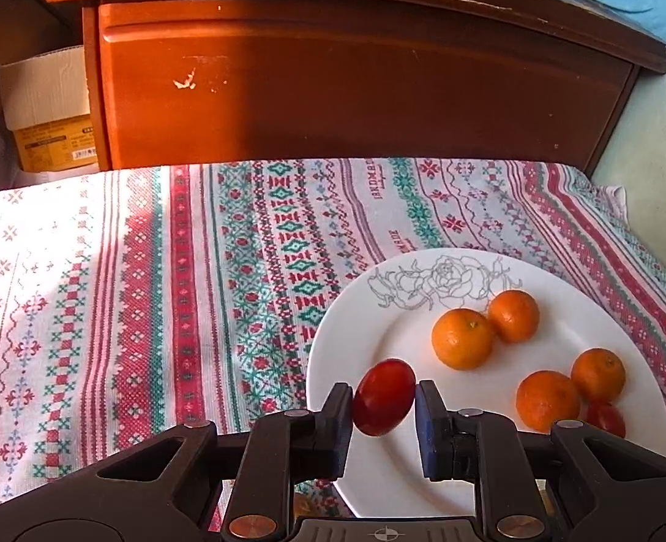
Question: Depth reading at the spot at pixel (x=616, y=488)?
Answer: approx. 5.9 centimetres

Question: Can you see whether the red fruit at (x=384, y=396) or the spot at pixel (x=233, y=360) is farther from the camera?
Answer: the spot at pixel (x=233, y=360)

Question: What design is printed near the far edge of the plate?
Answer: A grey line drawing of a flower with leaves is printed there.

Question: If you stretched a string from the red fruit at (x=384, y=396) straight to the wooden cabinet at (x=363, y=87), how long would it be?
Answer: approx. 24.4 centimetres

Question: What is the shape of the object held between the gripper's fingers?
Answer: The object held between the gripper's fingers is oval.

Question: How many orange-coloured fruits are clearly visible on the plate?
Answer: There are four orange-coloured fruits clearly visible on the plate.

